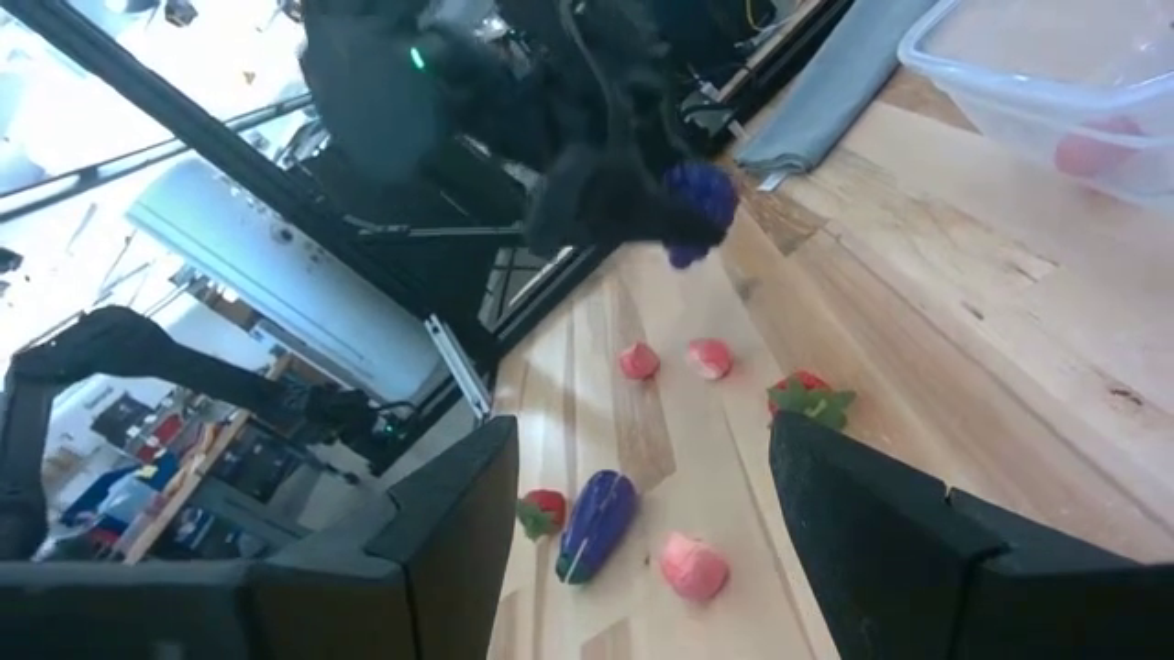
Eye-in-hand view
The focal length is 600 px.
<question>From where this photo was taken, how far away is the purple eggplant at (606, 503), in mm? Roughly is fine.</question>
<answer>About 371 millimetres.</answer>
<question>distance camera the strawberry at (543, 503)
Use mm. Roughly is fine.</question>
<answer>About 434 millimetres.</answer>
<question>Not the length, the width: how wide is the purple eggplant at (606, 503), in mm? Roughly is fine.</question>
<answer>About 33 millimetres.</answer>
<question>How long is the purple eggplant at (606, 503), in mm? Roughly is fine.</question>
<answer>About 72 millimetres.</answer>
